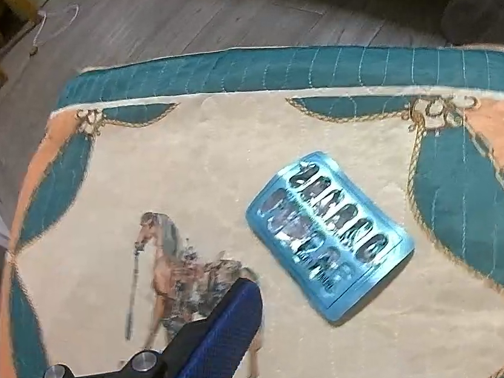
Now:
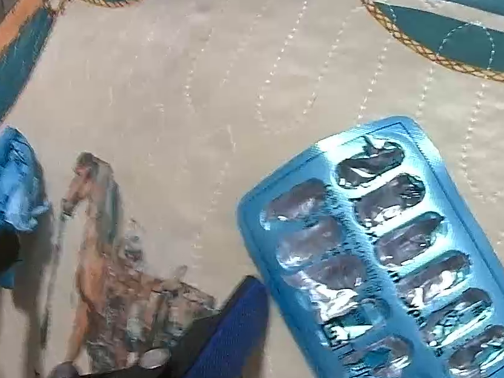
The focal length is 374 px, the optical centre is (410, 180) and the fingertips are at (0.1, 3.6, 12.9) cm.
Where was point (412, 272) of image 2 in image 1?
[331, 217]
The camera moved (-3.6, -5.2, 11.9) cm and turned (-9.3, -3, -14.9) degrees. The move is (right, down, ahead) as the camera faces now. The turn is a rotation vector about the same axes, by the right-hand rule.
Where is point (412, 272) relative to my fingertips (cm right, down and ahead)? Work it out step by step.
Same point in image 1: (331, 217)
Lens distortion: small
Corrected for the turn = (331, 217) rotated by (9.3, 3, 14.9) degrees = (352, 138)
Shift in y = 138 - 272 = -134 px
Pixels from centre = 138 - 180 = -42 px
Depth = (focal length * move down - pixels from centre * move ahead) / shift = (374 * (-5.2) - (-42) * 11.9) / (-134) = (-1944.8 - (-499.8)) / (-134) = -1445 / (-134) = 10.8 cm
Right of the camera = (x - centre x) * depth / focal length = (412 - 410) * 10.8 / 374 = 0.1 cm
Down from the camera = (y - centre y) * depth / focal length = (272 - 180) * 10.8 / 374 = 2.7 cm
From the fingertips = (right, down, depth) - fingertips = (0.1, 2.7, 10.8) - (0.1, 3.6, 12.9) = (0.0, -0.9, -2.1) cm
If I closed now, would that point be between the fingertips? maybe
